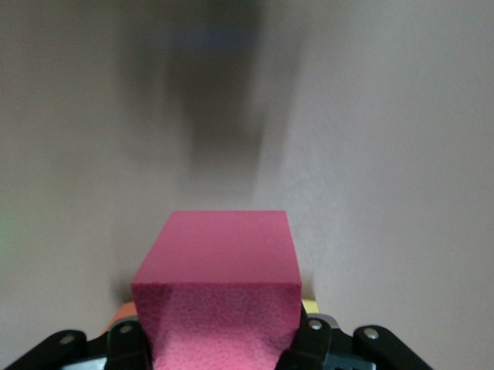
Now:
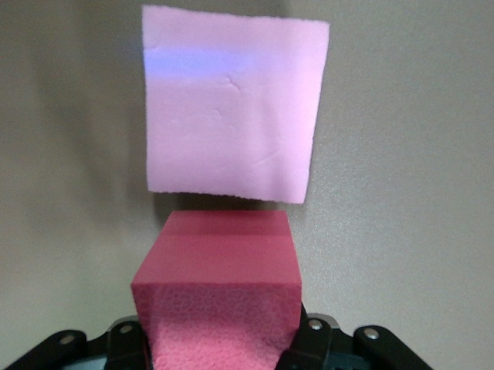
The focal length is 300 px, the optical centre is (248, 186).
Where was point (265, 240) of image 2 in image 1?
moved
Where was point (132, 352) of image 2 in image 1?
on the gripper
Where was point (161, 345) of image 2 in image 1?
moved
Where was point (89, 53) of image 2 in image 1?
out of view
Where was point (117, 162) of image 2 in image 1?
out of view
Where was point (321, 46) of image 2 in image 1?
out of view
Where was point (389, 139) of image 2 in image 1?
out of view
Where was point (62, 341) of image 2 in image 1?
on the gripper
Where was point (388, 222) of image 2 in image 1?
out of view
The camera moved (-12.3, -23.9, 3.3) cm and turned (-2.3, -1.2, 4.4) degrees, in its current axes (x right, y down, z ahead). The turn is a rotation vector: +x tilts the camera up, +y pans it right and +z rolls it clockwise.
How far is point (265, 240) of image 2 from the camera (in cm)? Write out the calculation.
Same point in image 1: it moved, so can't triangulate
Depth by eye ≈ 12.7 cm
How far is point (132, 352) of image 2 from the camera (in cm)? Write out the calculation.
Same point in image 1: it moves with the camera, so can't triangulate
Depth by eye ≈ 9.3 cm
